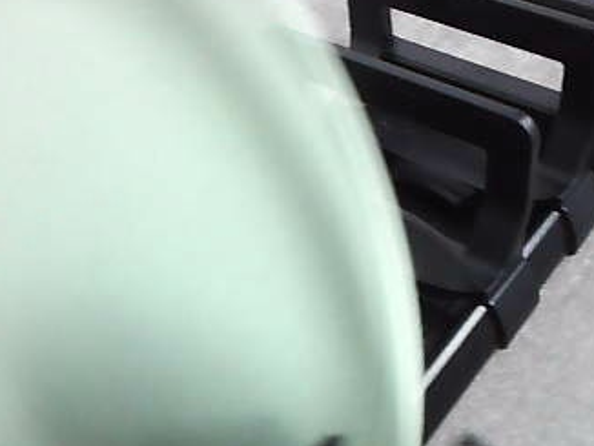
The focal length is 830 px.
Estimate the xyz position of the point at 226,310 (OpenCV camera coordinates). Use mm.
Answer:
(-15, 18, 175)

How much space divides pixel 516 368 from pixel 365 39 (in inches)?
5.90

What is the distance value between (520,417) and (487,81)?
12.6 centimetres

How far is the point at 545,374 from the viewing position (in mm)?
263

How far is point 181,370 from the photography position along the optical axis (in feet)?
0.596

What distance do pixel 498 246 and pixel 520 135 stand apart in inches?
1.69

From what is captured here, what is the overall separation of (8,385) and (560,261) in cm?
18.6

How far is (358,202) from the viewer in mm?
191

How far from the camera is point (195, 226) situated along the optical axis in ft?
0.582

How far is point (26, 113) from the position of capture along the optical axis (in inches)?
7.66

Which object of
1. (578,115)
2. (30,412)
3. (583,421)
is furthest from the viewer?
(578,115)

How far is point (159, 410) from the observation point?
0.185 meters

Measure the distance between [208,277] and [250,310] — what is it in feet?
0.039

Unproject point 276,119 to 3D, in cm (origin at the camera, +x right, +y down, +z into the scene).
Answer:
(-0.4, -2.0, 16.8)

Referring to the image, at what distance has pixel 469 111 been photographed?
25.4 cm

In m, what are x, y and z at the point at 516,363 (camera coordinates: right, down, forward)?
(0.073, 0.047, 0.268)

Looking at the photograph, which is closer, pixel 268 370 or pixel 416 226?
pixel 268 370

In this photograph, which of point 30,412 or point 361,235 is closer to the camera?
point 361,235

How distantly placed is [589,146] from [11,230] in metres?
0.190

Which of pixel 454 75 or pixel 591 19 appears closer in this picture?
pixel 591 19

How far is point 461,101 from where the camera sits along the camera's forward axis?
0.832ft

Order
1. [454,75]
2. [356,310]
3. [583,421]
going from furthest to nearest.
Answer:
[454,75] > [583,421] > [356,310]

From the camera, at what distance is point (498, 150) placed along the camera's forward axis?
0.251 m
